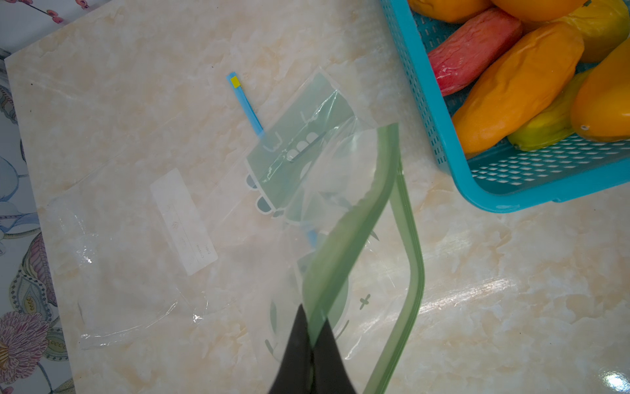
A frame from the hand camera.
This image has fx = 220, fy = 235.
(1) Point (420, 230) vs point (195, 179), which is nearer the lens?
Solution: point (420, 230)
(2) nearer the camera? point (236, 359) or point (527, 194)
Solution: point (527, 194)
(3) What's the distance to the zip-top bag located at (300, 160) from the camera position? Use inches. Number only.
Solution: 11.5
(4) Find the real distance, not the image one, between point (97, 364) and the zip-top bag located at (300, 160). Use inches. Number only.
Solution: 16.0
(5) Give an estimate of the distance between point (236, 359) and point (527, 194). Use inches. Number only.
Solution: 14.1
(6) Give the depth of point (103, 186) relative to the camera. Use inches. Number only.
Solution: 13.1
